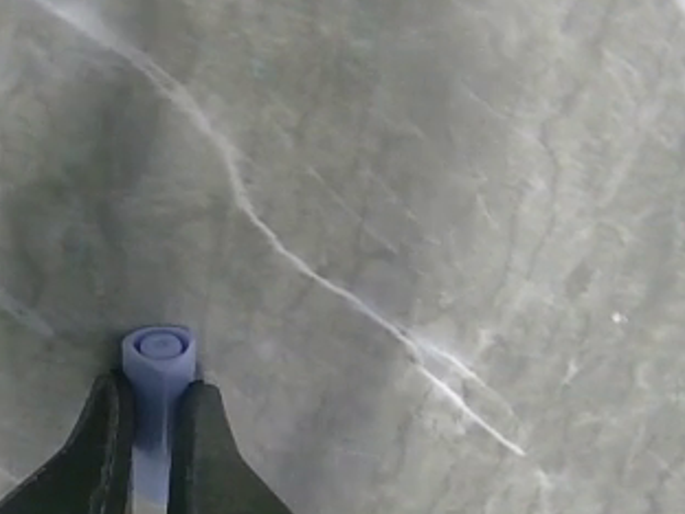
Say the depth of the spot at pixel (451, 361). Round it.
Depth: 16 centimeters.
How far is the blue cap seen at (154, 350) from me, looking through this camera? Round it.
The camera is 14 centimeters from the blue cap seen at (154, 350).
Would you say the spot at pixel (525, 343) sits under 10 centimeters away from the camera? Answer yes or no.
No.
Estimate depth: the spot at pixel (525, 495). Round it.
It's about 19 centimeters away.
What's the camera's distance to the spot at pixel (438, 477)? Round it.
18 centimeters.
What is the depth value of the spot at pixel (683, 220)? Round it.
The depth is 16 centimeters.
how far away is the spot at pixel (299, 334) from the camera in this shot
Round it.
It's roughly 15 centimeters from the lens.
